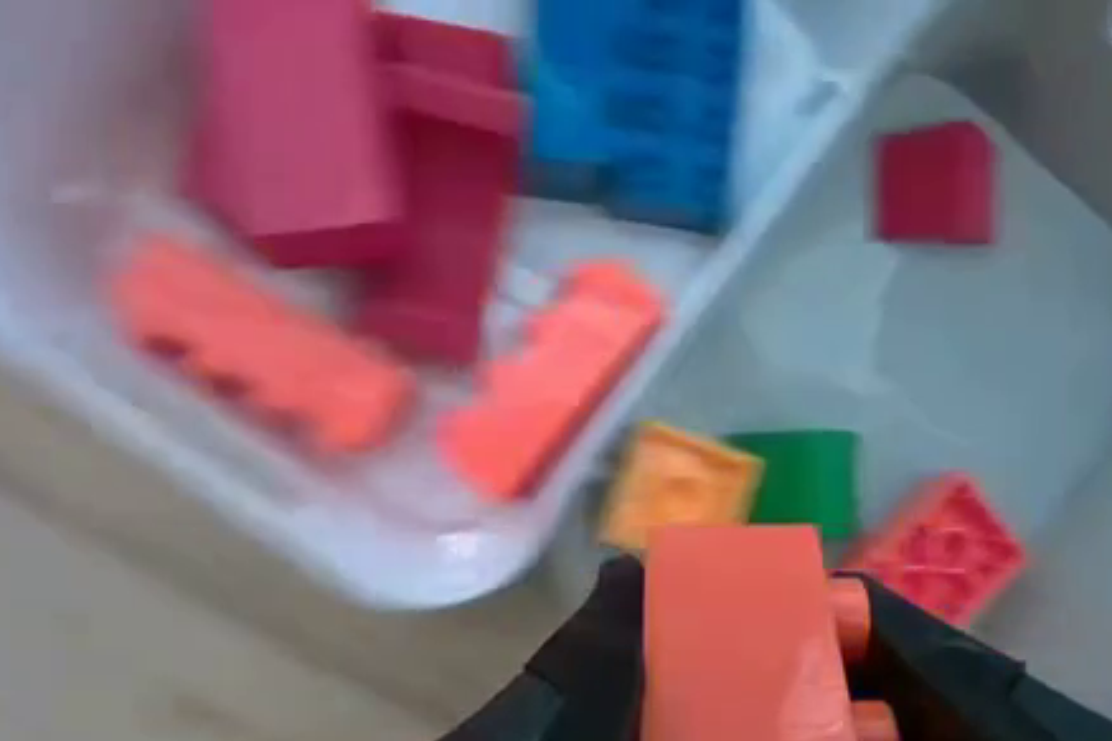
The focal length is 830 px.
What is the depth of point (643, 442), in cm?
21.7
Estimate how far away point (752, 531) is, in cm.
9.3
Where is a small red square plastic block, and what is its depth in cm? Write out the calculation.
Position in the image: (933, 161)
Edges: (877, 183), (993, 183)
Apparent size = 993 − 877 = 116 px
Real size ≈ 3.4 cm
Depth = focal length × real size ÷ apparent size = 830 × 3.4 ÷ 116 = 24.3 cm
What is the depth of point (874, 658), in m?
0.089
